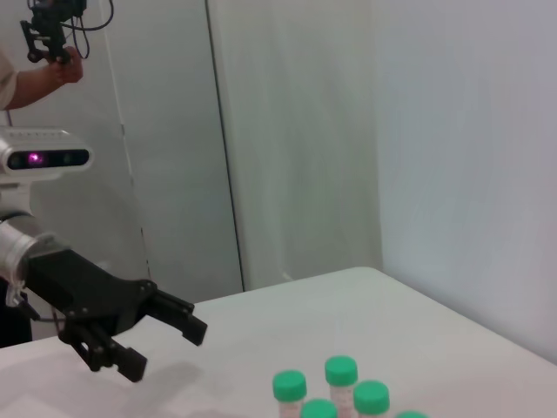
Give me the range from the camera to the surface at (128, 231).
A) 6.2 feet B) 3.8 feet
A
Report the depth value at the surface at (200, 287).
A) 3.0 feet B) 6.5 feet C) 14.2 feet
B
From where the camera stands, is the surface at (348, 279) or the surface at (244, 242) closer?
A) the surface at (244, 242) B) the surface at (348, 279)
B
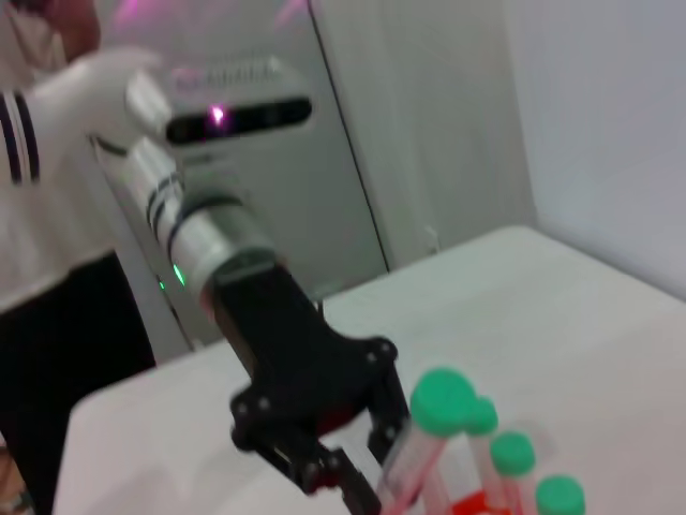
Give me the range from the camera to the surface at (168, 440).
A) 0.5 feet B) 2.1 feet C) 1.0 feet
B
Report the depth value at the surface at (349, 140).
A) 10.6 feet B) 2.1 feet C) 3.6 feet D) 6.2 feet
D
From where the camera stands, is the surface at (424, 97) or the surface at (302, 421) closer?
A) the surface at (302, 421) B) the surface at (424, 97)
A
